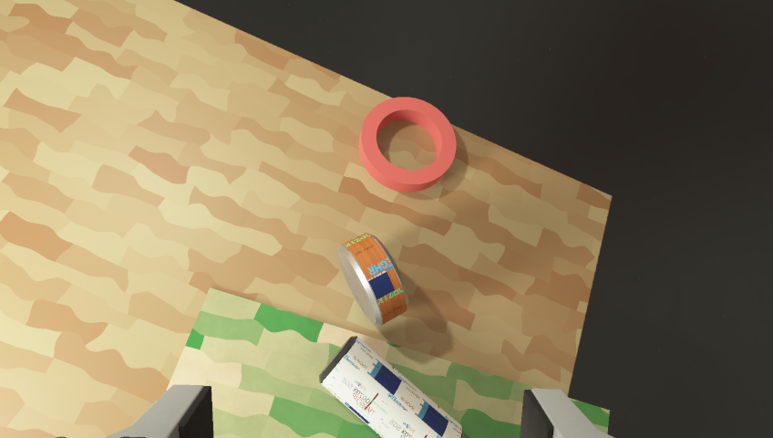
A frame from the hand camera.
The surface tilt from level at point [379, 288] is 20 degrees.
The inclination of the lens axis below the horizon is 70 degrees.
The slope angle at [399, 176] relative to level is 1 degree.
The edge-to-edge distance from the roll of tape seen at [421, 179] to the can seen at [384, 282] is 3 inches.
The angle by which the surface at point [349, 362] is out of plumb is 85 degrees.
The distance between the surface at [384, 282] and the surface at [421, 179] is 6 inches.
